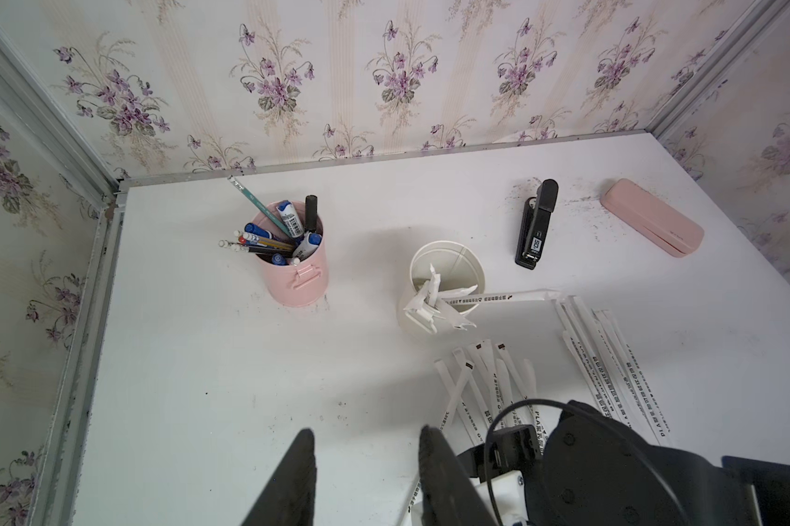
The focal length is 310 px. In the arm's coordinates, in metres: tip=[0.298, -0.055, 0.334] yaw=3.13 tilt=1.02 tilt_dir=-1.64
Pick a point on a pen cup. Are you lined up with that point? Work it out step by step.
Pen cup: pixel (295, 283)
Going straight down, the gripper lands at: (350, 464)
Error right in the image ≈ -0.078 m
Error up in the image ≈ 0.181 m
Image right, in the arm's axes = (cos(yaw), sin(yaw)) = (cos(3.13), sin(3.13)) = (-1.000, 0.012)
Image up, in the arm's axes = (-sin(yaw), cos(yaw)) = (-0.012, -1.000)
Move = error right * image right + error up * image up = -0.078 * (-1.000, 0.012) + 0.181 * (-0.012, -1.000) = (0.076, -0.182) m
Goal = tip + move = (0.298, -0.055) + (0.076, -0.182) = (0.374, -0.237) m
Length of the move = sqrt(0.076^2 + (-0.182)^2) = 0.197 m
Lined up (within 0.02 m)? 0.197 >= 0.02, so no
